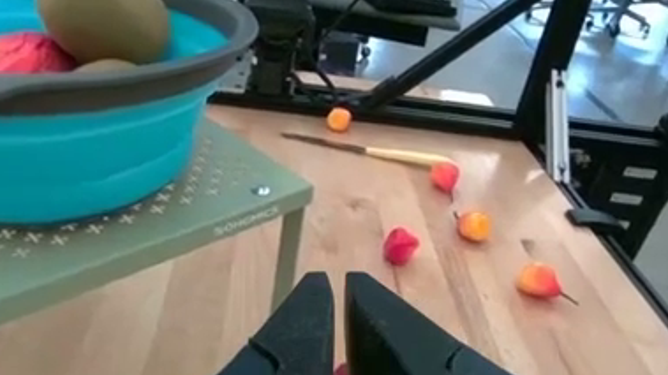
Camera distance of the point at column 593, row 73, in metres? Leave out the unit. -> 4.092
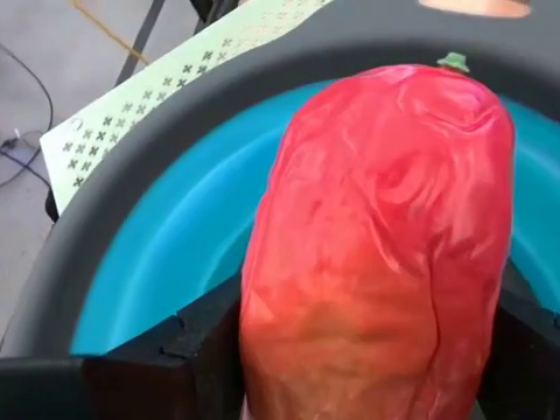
Camera distance of the point at column 79, row 43, in metres? Leave out the unit. -> 2.182
